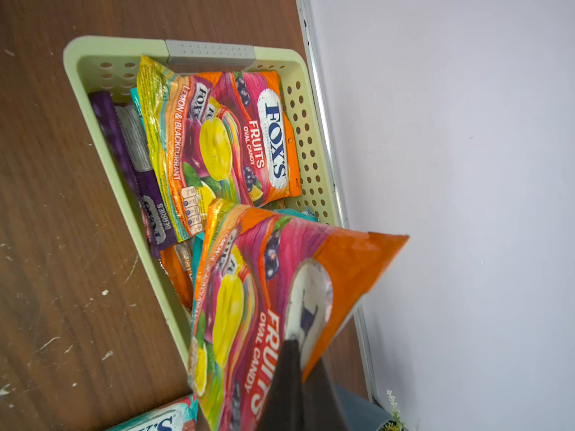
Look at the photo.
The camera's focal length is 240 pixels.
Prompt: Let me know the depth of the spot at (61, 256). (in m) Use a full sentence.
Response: The camera is separated from the spot at (61, 256) by 0.222 meters.

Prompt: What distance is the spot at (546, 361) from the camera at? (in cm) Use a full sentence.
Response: The camera sees the spot at (546, 361) at a depth of 27.6 centimeters.

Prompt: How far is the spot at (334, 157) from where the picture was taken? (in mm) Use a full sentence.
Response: The spot at (334, 157) lies at roughly 414 millimeters from the camera.

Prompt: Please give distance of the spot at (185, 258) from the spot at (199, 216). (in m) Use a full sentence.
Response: In the real scene, the spot at (185, 258) and the spot at (199, 216) are separated by 0.054 meters, point to point.

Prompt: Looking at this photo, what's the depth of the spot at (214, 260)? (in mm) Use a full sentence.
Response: Along the camera's viewing axis, the spot at (214, 260) is 159 millimeters out.

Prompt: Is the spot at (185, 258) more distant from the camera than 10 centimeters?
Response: yep

